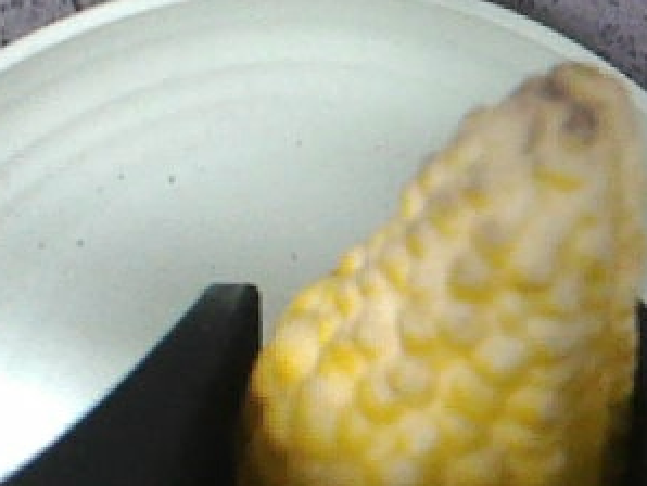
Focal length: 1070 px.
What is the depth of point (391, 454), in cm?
8.9
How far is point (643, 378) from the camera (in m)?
0.097
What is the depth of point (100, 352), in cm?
19.4
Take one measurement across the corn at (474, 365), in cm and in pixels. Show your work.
True span ≈ 3.3 cm
Edges: (271, 340), (630, 385)
Span in pixels = sqrt((630 - 271)^2 + (385 - 340)^2) = 362 px
